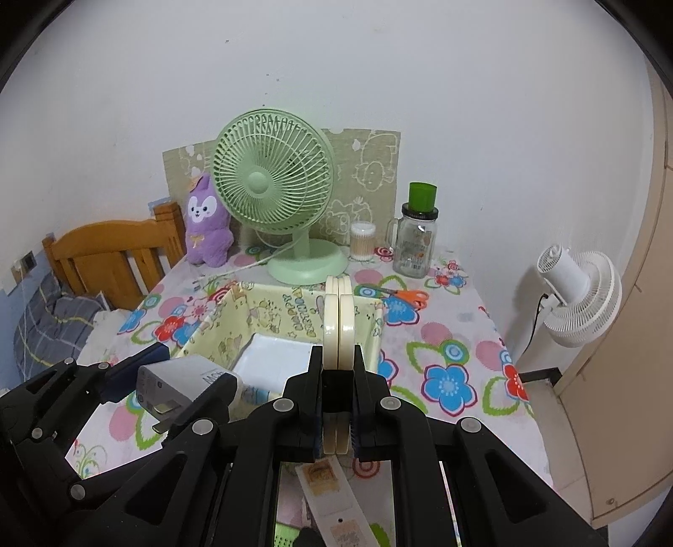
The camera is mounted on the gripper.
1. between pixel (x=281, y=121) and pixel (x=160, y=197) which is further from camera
pixel (x=160, y=197)
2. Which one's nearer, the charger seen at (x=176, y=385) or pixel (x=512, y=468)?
pixel (x=512, y=468)
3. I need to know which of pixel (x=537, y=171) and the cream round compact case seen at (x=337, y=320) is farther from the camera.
pixel (x=537, y=171)
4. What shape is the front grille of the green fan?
Round
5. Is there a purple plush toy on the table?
Yes, a purple plush toy is sitting at the back of the table.
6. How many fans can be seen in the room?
There are two fans.
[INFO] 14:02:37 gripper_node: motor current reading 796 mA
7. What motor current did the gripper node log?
The gripper node logged a motor current of 796 mA.
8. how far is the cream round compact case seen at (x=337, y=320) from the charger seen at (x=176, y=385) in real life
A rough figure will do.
9 centimetres
